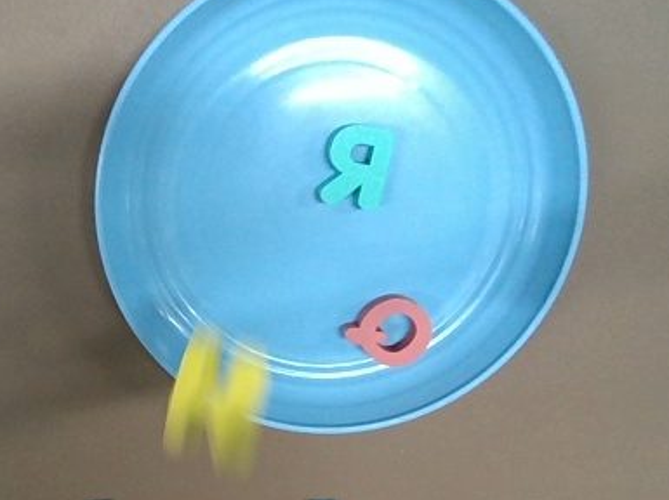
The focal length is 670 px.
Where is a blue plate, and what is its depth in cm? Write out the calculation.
Position in the image: (322, 40)
Edge pixels: (133, 72), (554, 298)
Apparent span = sqrt((554 - 133)^2 + (298 - 72)^2) = 478 px
True span: about 19.4 cm
Depth = focal length * true span / apparent span = 670 * 19.4 / 478 = 27.2 cm
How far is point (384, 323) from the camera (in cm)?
30.5
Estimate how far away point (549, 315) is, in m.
0.313
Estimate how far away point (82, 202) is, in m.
0.285
